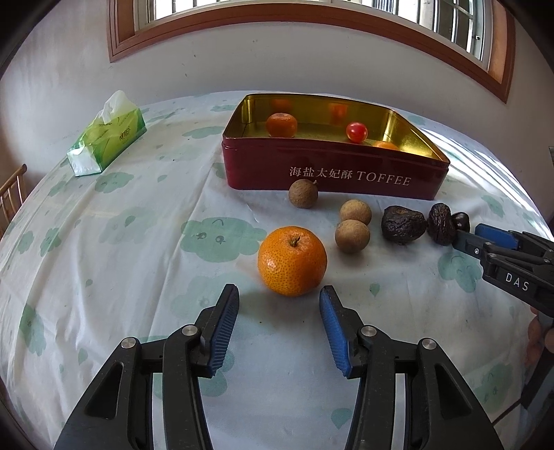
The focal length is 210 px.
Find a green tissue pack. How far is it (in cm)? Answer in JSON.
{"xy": [118, 125], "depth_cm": 24.1}
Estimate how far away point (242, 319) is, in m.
0.118
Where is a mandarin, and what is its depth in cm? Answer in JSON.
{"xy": [291, 255], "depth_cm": 11.1}
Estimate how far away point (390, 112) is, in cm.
26.9
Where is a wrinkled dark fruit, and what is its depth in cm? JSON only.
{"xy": [402, 225], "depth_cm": 13.8}
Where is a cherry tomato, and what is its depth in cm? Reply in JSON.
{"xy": [356, 132], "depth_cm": 25.2}
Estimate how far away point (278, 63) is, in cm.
48.2
